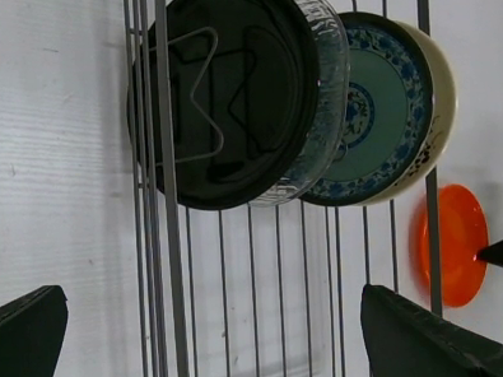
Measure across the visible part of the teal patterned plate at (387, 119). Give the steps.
Physical span ≈ 13.6 cm
Edges: (357, 203), (395, 24)
Span in pixels = √((395 − 357)² + (203 − 24)²) = 183 px
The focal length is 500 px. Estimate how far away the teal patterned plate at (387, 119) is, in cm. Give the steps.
Depth = focal length × physical span / span in pixels = 500 × 13.6 / 183 = 37.2 cm
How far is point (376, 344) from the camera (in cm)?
13.5
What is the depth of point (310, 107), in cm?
29.0
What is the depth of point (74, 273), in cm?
34.7
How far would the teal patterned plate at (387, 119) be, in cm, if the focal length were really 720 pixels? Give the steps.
Depth = focal length × physical span / span in pixels = 720 × 13.6 / 183 = 53.5 cm
